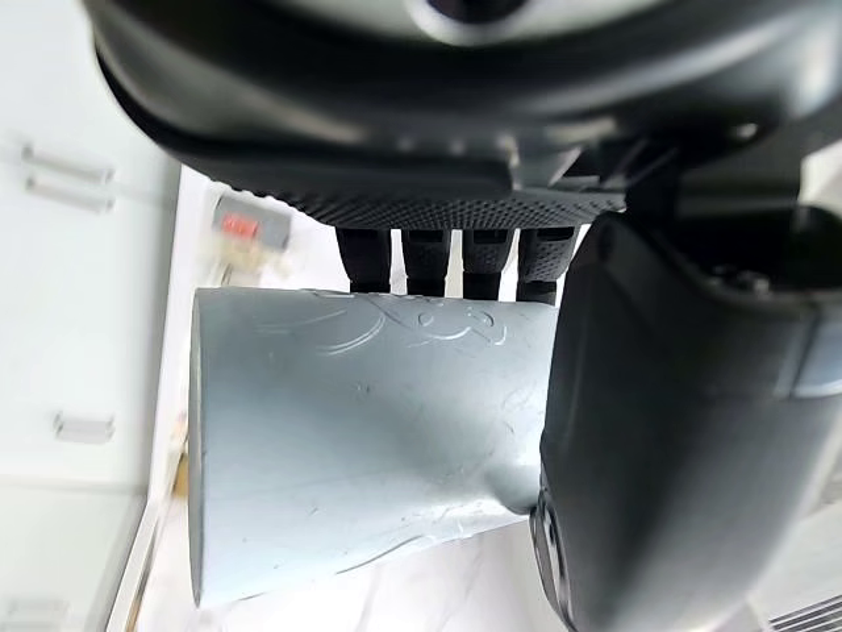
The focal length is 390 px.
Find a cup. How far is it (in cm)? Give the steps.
Pixel: (357, 436)
Edge pixels: (364, 564), (375, 295)
Size in pixels = √((375 − 364)² + (564 − 295)²) = 269 px
Physical size ≈ 6.1 cm
Depth = focal length × physical size / size in pixels = 390 × 6.1 / 269 = 8.8 cm
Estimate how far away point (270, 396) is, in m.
0.077
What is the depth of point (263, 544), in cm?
7.4
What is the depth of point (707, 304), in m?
0.044
